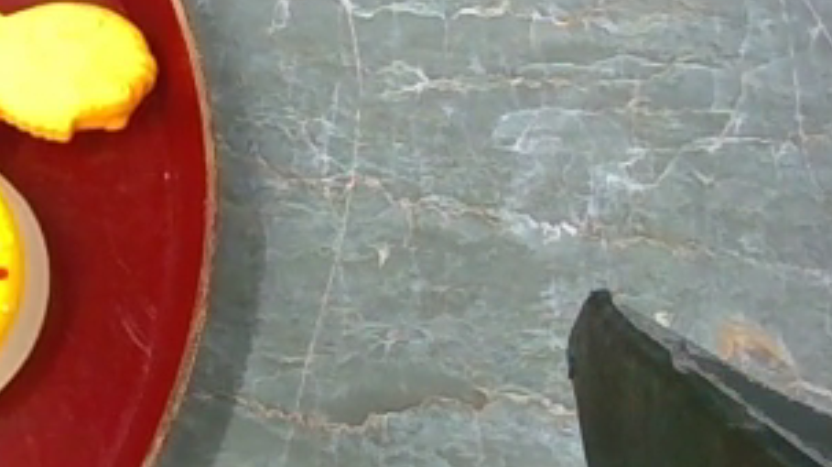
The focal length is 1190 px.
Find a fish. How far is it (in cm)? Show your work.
Position in the image: (48, 67)
Edge pixels: (16, 11), (31, 134)
Size in the image = sqrt((31 - 16)^2 + (134 - 11)^2) = 124 px
Actual size ≈ 3.2 cm
Depth = focal length * actual size / size in the image = 1190 * 3.2 / 124 = 30.7 cm
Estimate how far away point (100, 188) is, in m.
0.299
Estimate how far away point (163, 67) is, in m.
0.302
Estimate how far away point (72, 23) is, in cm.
29.5
